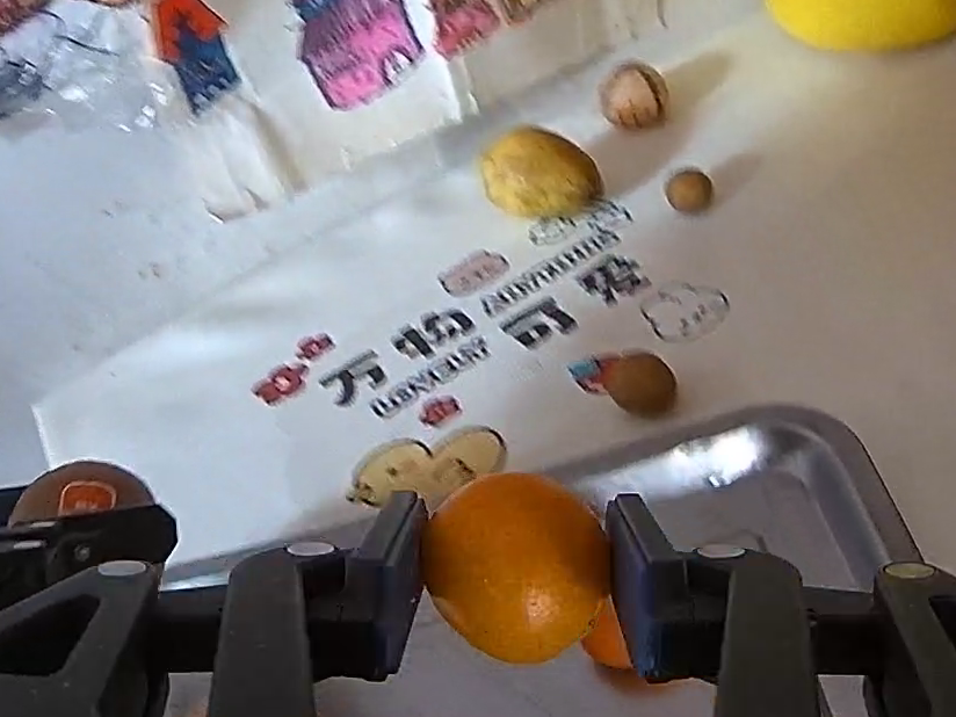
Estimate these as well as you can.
<question>Tell me how wide the orange is. Answer in mm. Leave out the unit.</question>
<answer>29</answer>
<question>Given the kiwi and the orange, return the one farther from the camera.</question>
<answer>kiwi</answer>
